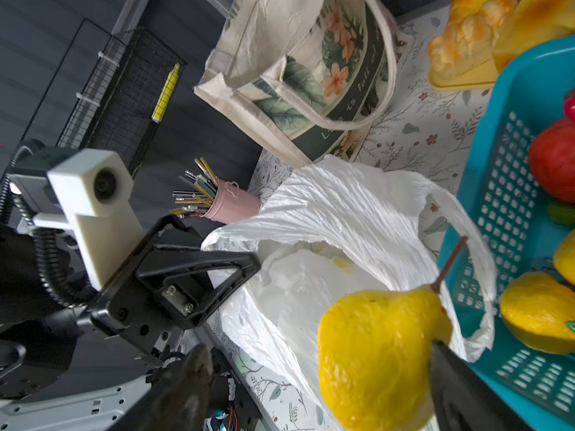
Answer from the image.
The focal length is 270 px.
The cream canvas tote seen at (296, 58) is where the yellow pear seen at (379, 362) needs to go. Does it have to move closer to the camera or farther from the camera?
farther
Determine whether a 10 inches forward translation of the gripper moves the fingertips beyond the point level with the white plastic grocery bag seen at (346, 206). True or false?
true
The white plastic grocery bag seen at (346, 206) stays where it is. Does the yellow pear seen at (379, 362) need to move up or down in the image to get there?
up
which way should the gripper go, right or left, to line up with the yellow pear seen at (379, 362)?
right
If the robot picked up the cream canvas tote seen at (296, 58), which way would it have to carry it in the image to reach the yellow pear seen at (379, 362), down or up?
down
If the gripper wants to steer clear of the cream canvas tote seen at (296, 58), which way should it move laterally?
right
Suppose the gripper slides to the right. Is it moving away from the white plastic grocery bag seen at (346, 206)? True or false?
false
